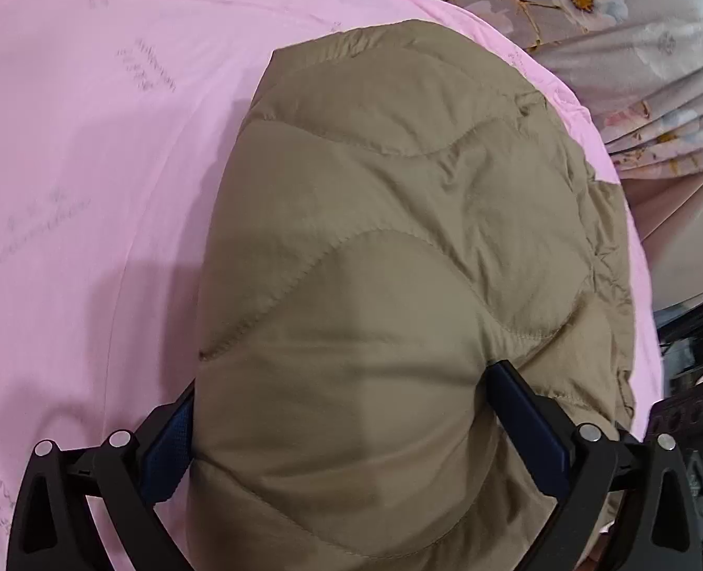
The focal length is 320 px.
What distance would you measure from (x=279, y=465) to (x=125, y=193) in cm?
16.0

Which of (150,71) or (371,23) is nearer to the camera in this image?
(150,71)

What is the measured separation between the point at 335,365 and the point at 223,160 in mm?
152

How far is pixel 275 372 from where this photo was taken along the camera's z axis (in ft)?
0.278

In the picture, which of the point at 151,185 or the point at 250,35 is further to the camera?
the point at 250,35

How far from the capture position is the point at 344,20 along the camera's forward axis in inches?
11.50

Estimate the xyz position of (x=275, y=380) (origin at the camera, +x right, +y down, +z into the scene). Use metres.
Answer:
(-0.021, 0.026, 0.084)

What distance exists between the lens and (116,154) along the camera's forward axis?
14.5cm

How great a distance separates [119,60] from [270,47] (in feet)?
0.467

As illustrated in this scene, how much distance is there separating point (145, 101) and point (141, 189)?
3.17 inches

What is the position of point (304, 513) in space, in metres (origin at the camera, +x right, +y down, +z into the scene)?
(-0.013, 0.065, 0.074)

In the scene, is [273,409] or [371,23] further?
[371,23]

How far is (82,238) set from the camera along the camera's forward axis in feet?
0.409

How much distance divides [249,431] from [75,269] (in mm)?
127

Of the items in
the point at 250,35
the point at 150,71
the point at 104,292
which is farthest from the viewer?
the point at 250,35

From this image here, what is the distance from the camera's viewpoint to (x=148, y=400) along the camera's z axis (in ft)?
0.390

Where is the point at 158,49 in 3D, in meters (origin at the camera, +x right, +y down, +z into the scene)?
(-0.169, -0.203, 0.184)

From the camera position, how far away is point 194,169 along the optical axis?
16.5cm

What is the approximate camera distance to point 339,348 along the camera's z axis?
0.086 m

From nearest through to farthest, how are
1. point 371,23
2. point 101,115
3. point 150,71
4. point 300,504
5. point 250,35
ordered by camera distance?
point 300,504 → point 101,115 → point 150,71 → point 250,35 → point 371,23

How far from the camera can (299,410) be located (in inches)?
3.23

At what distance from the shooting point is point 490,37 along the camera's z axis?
431 mm

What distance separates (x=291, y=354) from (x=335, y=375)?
13mm
